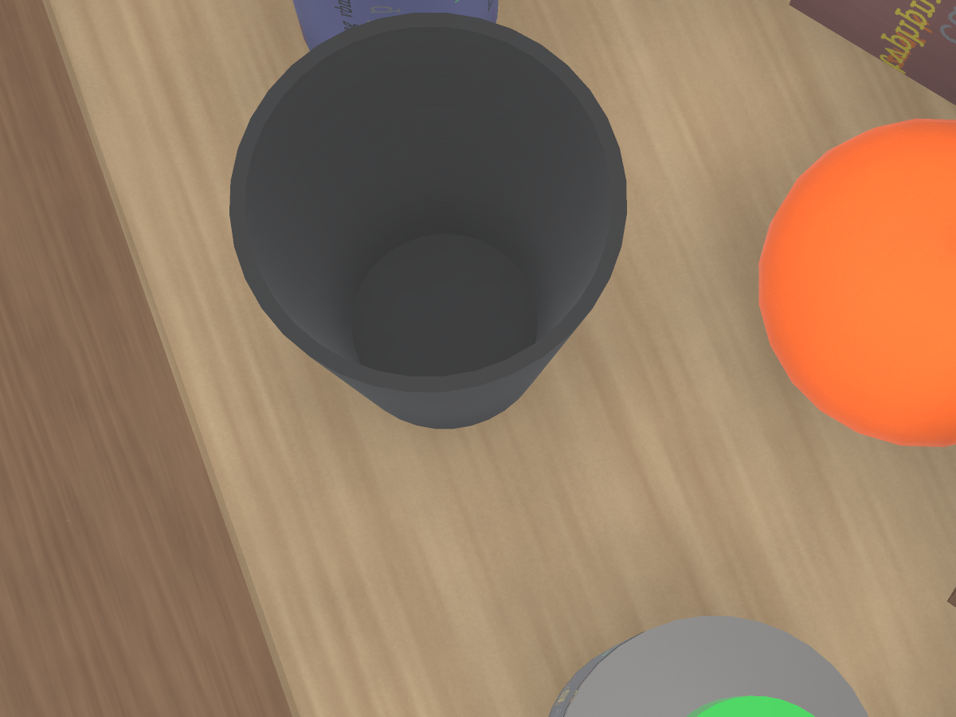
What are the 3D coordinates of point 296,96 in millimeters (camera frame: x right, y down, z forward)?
(-36, -51, 312)

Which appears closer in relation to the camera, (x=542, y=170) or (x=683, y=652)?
(x=683, y=652)

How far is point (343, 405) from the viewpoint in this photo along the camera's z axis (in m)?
0.40

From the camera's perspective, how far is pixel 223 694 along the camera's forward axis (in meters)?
1.21

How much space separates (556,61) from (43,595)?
1.02 metres

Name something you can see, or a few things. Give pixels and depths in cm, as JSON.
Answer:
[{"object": "cup", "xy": [429, 211], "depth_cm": 39.3}]

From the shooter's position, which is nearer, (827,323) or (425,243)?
(827,323)

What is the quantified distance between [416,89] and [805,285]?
0.315 ft

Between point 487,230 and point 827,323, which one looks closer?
point 827,323

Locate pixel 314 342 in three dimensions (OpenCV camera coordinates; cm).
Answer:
(-3.1, -0.3, 29.6)

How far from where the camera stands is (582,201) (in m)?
0.33

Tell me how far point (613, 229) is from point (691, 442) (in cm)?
11.2

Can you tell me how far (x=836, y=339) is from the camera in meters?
0.35

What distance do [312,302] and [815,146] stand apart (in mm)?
146

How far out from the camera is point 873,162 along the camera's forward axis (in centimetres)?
34.9

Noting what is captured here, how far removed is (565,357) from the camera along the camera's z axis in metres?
0.40

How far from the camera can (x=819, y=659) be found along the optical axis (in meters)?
0.29

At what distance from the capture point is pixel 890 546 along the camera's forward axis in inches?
15.45
